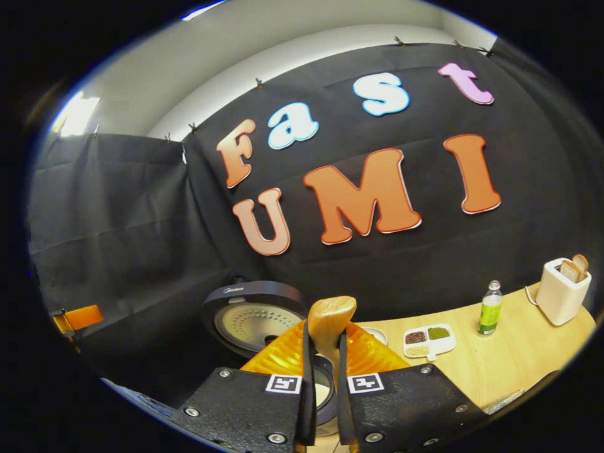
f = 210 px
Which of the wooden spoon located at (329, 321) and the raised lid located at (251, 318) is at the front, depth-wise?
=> wooden spoon
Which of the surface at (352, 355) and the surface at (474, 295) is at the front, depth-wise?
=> surface at (352, 355)
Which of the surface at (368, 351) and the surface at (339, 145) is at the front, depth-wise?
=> surface at (368, 351)
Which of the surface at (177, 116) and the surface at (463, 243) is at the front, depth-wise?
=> surface at (463, 243)
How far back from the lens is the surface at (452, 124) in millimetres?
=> 465
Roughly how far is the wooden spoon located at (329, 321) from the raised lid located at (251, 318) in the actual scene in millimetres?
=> 281
